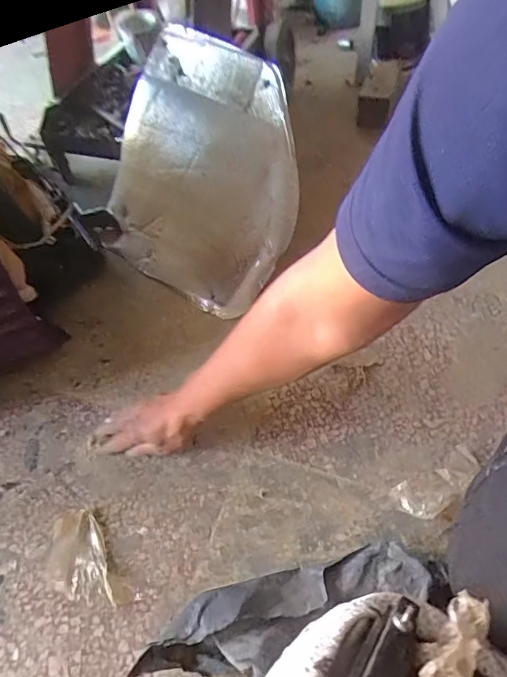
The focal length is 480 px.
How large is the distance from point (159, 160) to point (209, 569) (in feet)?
2.31

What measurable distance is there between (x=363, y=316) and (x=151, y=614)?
45.0 centimetres

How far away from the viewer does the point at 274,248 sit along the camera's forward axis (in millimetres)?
829

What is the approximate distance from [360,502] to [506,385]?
0.29 metres

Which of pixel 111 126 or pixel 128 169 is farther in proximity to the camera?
pixel 111 126

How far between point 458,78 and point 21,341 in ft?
2.31

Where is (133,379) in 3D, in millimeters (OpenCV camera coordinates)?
(-195, 66, 780)

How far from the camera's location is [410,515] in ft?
2.01

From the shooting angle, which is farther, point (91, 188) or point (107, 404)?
point (91, 188)

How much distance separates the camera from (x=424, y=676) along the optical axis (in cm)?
33.5

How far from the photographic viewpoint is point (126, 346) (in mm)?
822

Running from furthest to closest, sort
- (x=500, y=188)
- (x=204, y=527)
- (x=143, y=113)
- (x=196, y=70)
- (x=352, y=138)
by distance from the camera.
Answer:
(x=352, y=138)
(x=143, y=113)
(x=196, y=70)
(x=204, y=527)
(x=500, y=188)

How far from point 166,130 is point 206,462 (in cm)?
62.9

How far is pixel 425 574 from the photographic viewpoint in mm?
552

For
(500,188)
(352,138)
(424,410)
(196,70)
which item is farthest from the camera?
(352,138)

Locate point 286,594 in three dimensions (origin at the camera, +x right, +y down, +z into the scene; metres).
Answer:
(0.038, 0.294, 0.551)

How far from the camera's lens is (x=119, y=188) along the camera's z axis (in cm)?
94.6

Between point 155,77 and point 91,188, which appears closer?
point 155,77

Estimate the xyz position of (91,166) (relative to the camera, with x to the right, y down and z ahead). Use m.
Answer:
(-0.357, -0.379, 1.060)

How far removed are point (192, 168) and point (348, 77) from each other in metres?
0.66

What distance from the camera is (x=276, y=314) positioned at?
45.0cm

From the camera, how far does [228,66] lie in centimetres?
84.5

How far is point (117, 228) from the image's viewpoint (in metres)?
0.99
